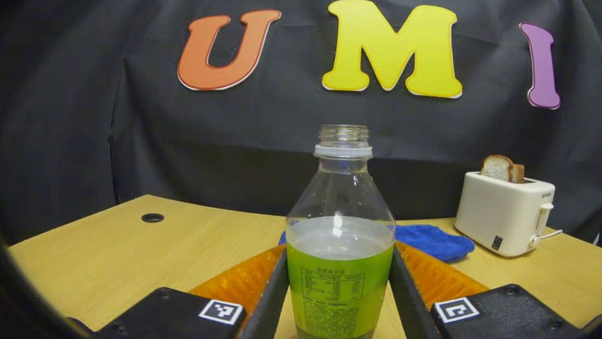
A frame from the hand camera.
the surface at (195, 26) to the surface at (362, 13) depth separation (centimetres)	9.0
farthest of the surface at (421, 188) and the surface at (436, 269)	surface at (421, 188)
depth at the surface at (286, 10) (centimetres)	47.8
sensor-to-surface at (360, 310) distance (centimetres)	10.2
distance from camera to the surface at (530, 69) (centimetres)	36.6
